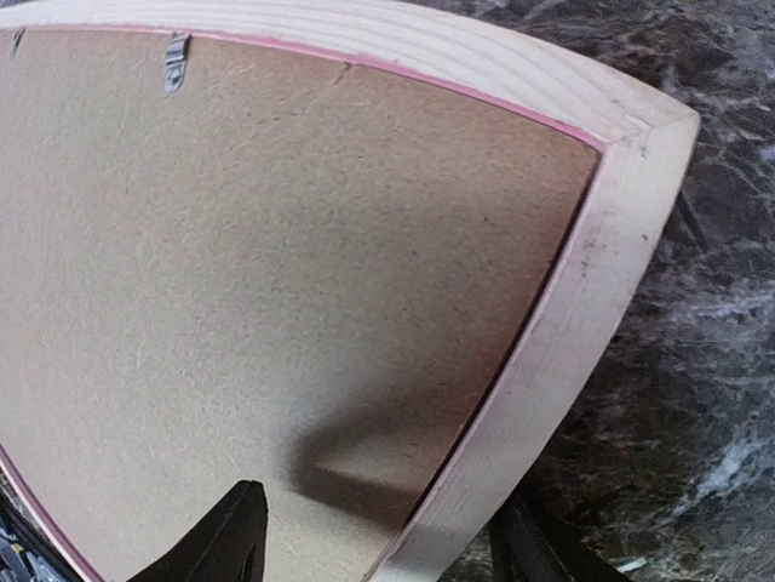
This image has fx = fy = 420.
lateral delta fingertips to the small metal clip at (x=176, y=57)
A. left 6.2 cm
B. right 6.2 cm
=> A. left 6.2 cm
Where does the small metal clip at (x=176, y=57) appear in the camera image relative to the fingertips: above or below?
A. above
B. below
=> A. above
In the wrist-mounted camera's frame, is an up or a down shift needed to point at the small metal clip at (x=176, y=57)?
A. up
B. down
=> A. up
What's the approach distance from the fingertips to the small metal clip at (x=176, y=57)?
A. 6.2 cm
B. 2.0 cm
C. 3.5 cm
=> A. 6.2 cm
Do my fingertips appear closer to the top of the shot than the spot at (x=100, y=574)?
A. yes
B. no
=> A. yes
